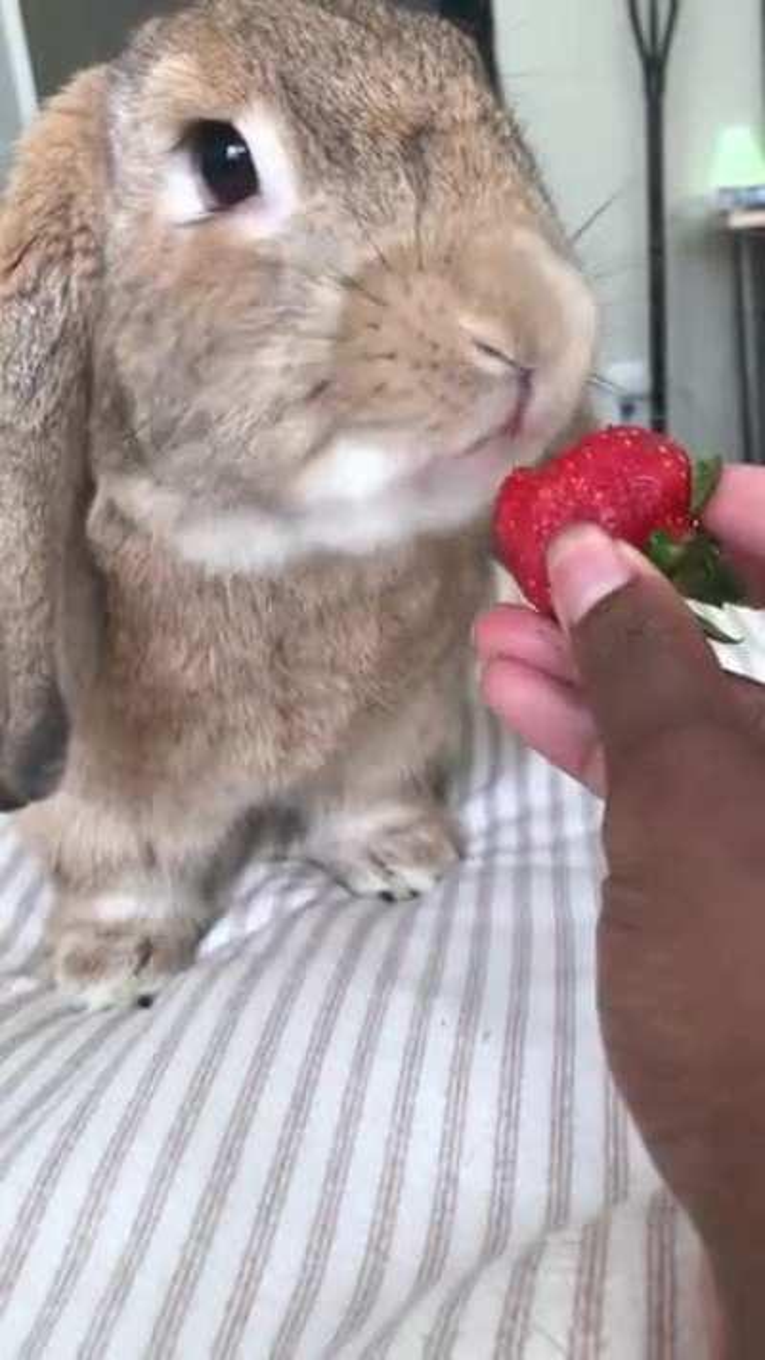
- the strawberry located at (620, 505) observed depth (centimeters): 44.7
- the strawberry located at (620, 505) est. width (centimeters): 3.6
